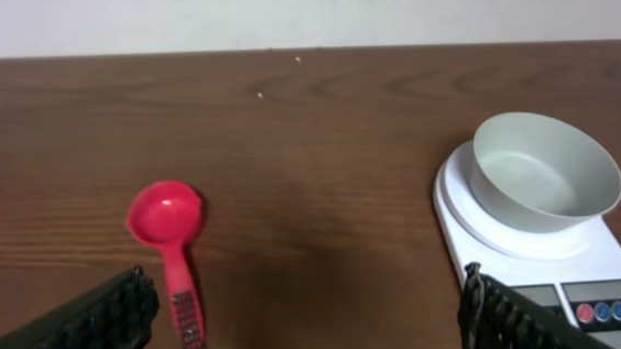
**Estimate the camera's range to the surface at (91, 213).
a. 0.36 m
b. 0.24 m
c. 0.53 m
d. 0.79 m**
a. 0.36 m

**What's farther from the viewpoint: the surface at (544, 200) or the surface at (340, 19)?
a. the surface at (544, 200)
b. the surface at (340, 19)**
b. the surface at (340, 19)

**Estimate depth: the surface at (429, 276).
a. 0.32 m
b. 1.38 m
c. 0.67 m**
a. 0.32 m

**Find the depth of the surface at (552, 113).
a. 0.46 m
b. 0.89 m
c. 3.28 m
d. 1.71 m**
a. 0.46 m

**So which is further, the surface at (385, 83) or the surface at (264, 255)?
a. the surface at (264, 255)
b. the surface at (385, 83)**
b. the surface at (385, 83)

